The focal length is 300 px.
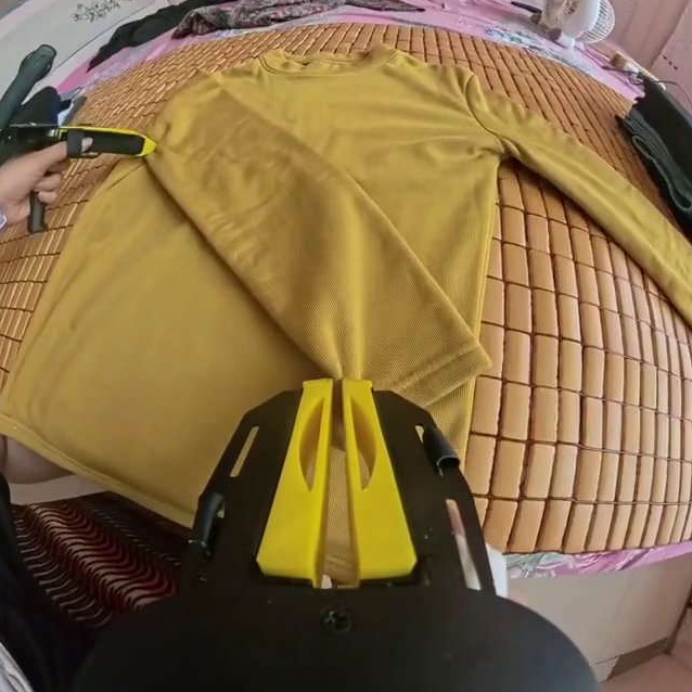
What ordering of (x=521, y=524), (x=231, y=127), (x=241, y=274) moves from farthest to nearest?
1. (x=231, y=127)
2. (x=241, y=274)
3. (x=521, y=524)

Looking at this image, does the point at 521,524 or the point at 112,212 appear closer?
the point at 521,524

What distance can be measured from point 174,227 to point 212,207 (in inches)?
1.64

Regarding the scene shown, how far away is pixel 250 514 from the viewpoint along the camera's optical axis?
6.3cm

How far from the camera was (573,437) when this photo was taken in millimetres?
176

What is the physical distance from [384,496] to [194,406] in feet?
0.558

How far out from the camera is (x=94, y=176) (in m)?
0.303

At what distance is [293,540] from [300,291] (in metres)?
0.163

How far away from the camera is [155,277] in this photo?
0.745 feet

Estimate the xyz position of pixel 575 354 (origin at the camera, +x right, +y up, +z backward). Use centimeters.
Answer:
(17.4, -0.2, -19.3)

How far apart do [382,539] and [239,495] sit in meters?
0.037

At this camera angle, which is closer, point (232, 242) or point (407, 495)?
point (407, 495)

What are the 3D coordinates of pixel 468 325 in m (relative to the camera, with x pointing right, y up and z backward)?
(0.081, 0.014, -0.193)

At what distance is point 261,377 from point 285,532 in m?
0.145

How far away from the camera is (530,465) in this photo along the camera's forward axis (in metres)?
0.172

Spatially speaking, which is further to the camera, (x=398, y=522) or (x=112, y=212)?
(x=112, y=212)

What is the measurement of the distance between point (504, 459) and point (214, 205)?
0.301 m

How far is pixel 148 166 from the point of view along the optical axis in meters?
0.273

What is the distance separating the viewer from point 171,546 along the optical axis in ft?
1.079

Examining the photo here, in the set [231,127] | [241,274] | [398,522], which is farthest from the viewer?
[231,127]

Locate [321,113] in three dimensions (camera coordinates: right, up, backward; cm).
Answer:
(-2.5, 25.8, -28.4)

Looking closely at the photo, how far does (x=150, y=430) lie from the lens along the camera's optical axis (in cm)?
18.9

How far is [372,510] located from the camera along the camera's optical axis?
6.5 cm
